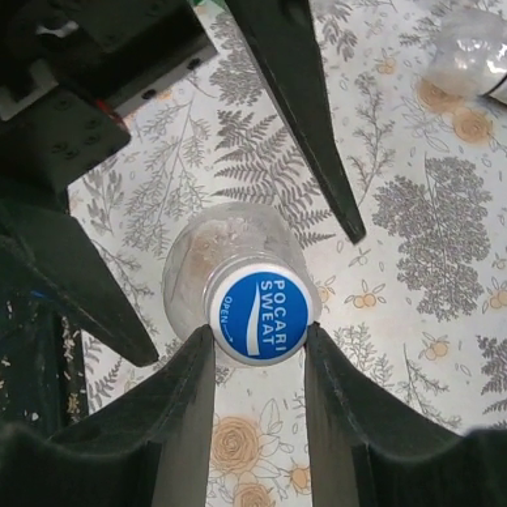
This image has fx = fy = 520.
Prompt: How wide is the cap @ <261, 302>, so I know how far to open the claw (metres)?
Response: The cap @ <261, 302>: about 0.028 m.

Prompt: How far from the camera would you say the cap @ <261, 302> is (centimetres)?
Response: Looks like 14.0 cm.

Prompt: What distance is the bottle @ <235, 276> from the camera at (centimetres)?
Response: The camera is 13.9 cm from the bottle @ <235, 276>.

